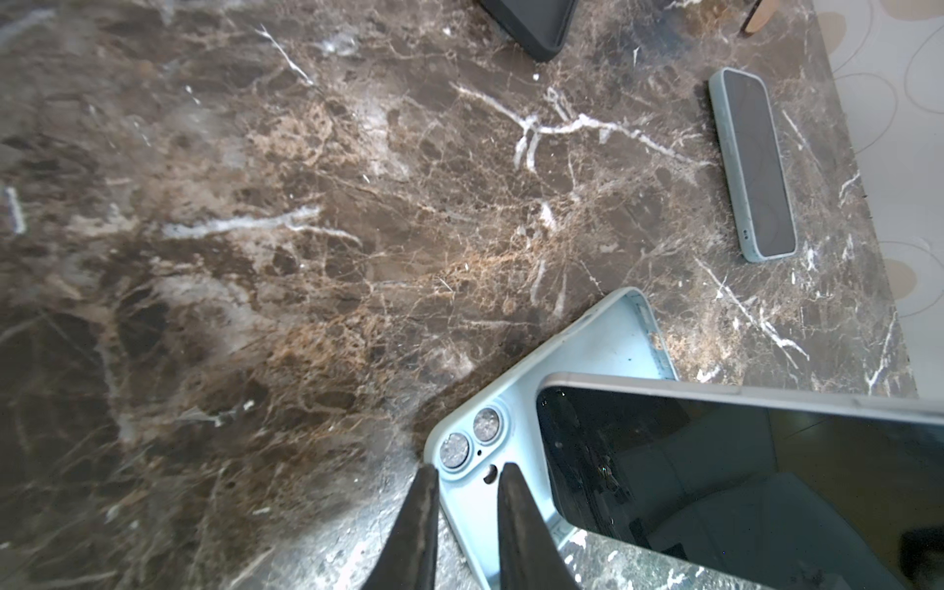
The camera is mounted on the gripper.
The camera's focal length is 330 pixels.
From the tips of the fingers, how far forward along the approach axis is the light blue case @ <716, 82>?
Answer: 24 cm.
Q: lateral offset of the light blue case @ <716, 82> from the end effector's fingertips.
Answer: 20 cm to the right.
